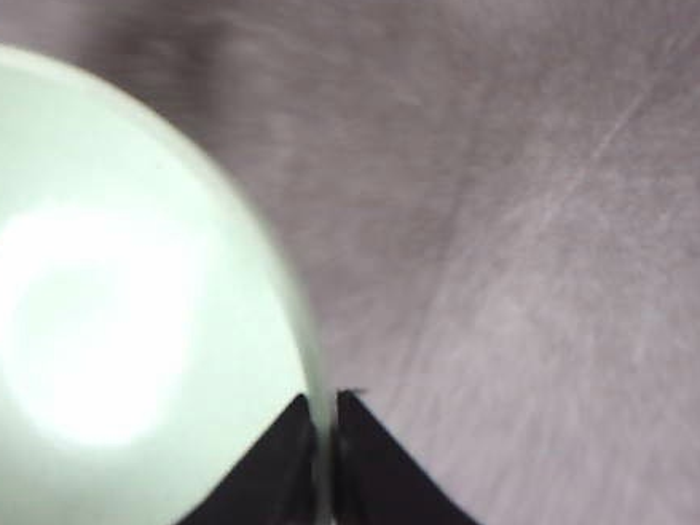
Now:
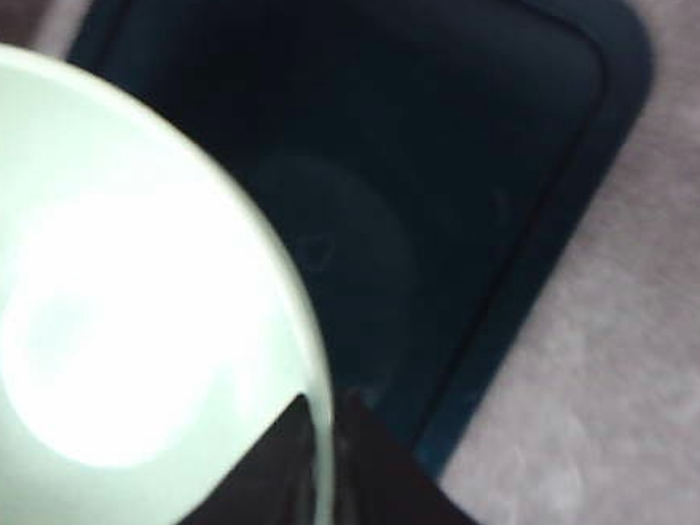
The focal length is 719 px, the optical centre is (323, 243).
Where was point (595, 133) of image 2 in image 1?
out of view
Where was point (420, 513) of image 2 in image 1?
on the gripper
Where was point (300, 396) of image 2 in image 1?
on the gripper
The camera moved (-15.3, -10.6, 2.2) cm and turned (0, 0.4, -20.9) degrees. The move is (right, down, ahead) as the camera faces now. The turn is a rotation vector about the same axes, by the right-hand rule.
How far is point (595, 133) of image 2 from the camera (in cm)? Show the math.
Same point in image 1: out of view, so can't triangulate
Estimated depth ≈ 19.5 cm
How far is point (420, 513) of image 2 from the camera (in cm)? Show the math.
Same point in image 1: it moves with the camera, so can't triangulate
Estimated depth ≈ 8.4 cm
